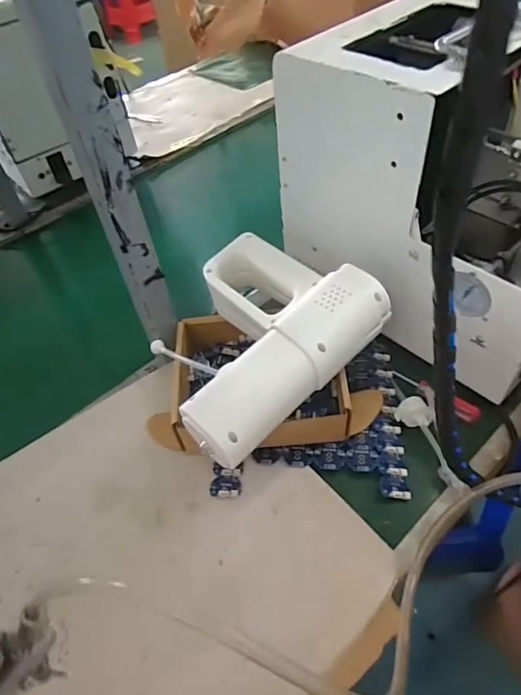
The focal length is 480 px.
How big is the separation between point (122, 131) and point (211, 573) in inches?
30.41

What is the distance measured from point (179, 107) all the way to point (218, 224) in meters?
0.314

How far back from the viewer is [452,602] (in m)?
1.025

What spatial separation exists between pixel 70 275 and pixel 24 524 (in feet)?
2.019

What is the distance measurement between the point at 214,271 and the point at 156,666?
352mm

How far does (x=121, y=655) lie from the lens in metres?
0.372

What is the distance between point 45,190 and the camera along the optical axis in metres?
0.864

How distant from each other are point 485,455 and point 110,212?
41.3cm

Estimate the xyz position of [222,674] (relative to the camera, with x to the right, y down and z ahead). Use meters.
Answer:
(-0.028, 0.243, 0.353)

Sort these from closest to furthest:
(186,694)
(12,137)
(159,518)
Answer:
(186,694) < (159,518) < (12,137)

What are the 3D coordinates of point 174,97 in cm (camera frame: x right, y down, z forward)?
(-20.0, -58.2, 110.8)

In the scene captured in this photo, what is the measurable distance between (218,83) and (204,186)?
0.244 metres

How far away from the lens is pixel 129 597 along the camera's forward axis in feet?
1.280

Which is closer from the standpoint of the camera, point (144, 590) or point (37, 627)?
point (37, 627)

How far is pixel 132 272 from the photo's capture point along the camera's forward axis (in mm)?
452

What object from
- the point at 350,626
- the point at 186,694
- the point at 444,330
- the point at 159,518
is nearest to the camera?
the point at 444,330

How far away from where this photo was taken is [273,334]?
16.30 inches

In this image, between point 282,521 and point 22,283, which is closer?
point 282,521

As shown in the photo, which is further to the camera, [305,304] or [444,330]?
[305,304]

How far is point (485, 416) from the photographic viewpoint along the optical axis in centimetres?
47.7

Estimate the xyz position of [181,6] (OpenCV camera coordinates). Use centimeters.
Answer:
(-26.6, -114.4, 159.7)

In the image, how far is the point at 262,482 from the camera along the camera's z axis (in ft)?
1.468

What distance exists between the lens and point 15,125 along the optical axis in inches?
31.27
